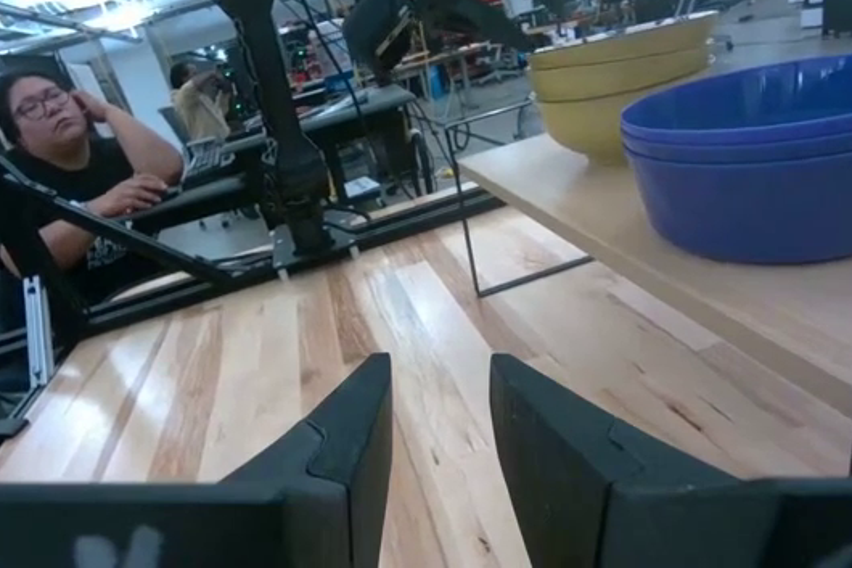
Where do I need to move, side to side and up and down, to be pointing at the top blue bowl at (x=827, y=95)?
Answer:
7.6 inches to the right, 2.1 inches up
What distance along the pointing axis separates the jaws from the top blue bowl?
Answer:
6.3 inches
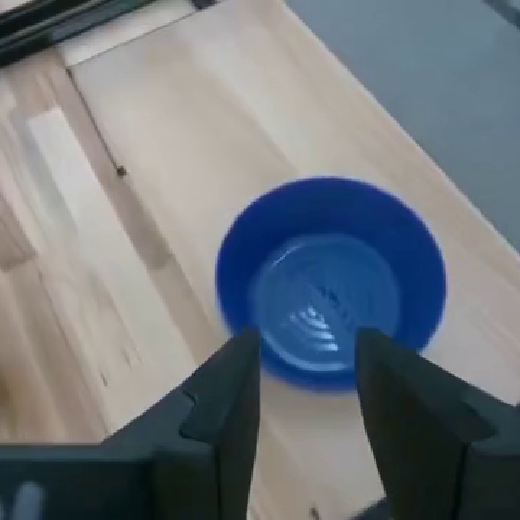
What distance along the pointing axis separates the jaws from the blue bowl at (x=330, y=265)?
Answer:
7.0 inches
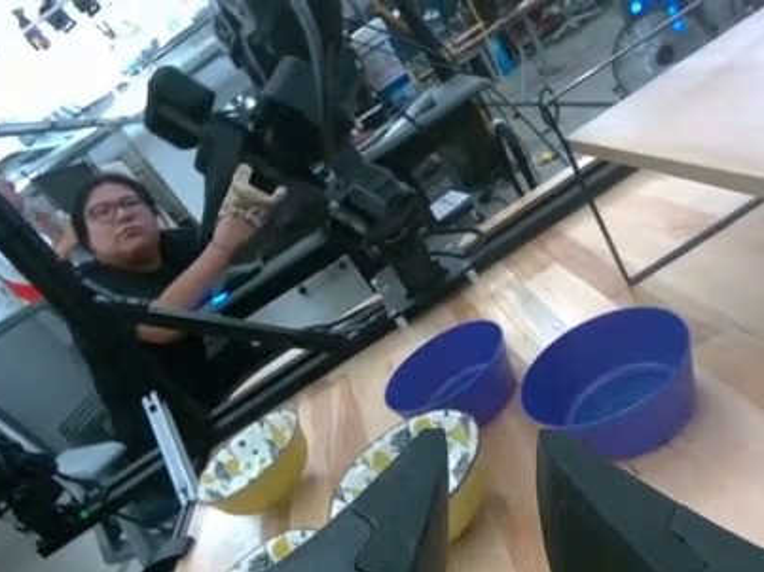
What distance along the pointing axis separates the jaws from the top blue bowl at (x=465, y=391)?
Answer:
14.2 inches
